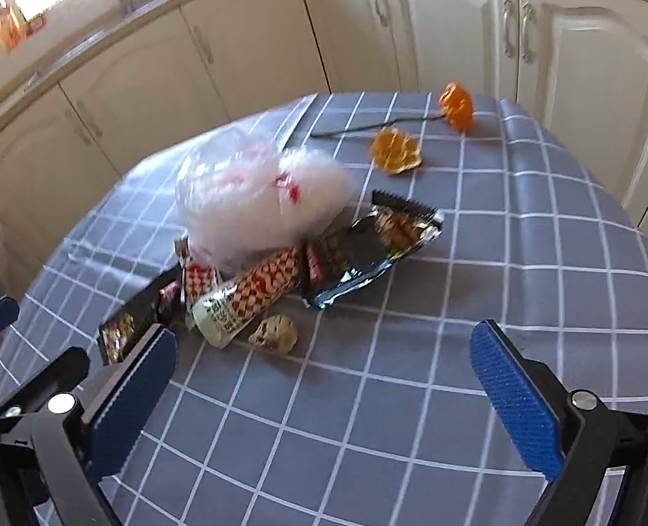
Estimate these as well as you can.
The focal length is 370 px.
Where along the depth axis is the small crumpled wad at pixel (274, 331), counting from the camera? Write numbers in words.
eight inches
Camera-to-pixel (324, 474) range? Write numbers in words.
six inches
From the camera's viewpoint, is the red-and-white checked packet at pixel (256, 293) closer in than the round table at pixel (529, 284)?
no
